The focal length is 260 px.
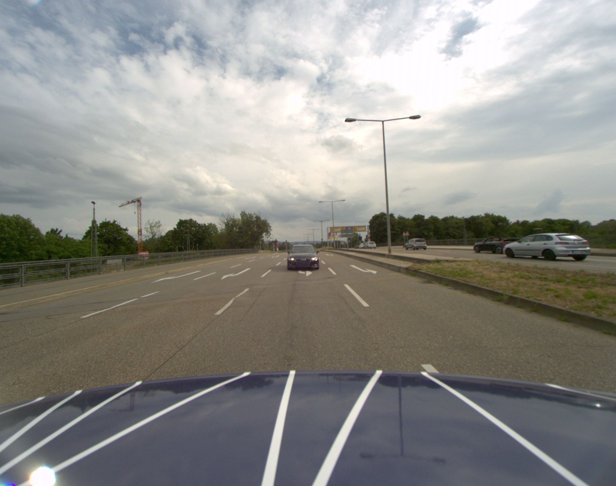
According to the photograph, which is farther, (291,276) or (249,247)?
(249,247)

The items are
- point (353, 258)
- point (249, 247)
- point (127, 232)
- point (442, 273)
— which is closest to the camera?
point (442, 273)

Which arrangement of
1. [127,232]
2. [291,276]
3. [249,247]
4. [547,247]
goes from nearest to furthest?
[291,276] < [547,247] < [249,247] < [127,232]

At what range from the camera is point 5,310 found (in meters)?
6.77

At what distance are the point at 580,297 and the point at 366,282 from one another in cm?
599

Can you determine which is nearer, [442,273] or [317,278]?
[442,273]

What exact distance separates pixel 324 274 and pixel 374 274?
256 cm

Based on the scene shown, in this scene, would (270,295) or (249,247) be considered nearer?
(270,295)

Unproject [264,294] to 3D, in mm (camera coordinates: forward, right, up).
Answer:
(8372, -1442, -1693)

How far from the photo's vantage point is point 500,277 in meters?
8.83

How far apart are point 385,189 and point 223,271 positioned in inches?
509

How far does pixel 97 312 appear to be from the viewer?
265 inches

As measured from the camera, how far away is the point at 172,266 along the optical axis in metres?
19.7

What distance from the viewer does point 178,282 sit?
39.3ft

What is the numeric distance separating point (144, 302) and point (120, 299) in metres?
1.35

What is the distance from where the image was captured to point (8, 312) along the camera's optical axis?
678 centimetres

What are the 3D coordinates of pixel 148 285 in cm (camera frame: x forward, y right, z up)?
(1180, -765, -205)

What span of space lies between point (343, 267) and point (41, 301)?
14353 mm

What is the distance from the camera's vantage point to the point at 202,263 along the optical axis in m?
22.1

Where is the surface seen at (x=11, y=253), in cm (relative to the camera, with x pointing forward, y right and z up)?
(4893, -6092, -211)

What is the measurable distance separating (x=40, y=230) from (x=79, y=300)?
72.1m

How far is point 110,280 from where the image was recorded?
1242 centimetres

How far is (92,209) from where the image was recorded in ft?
85.6
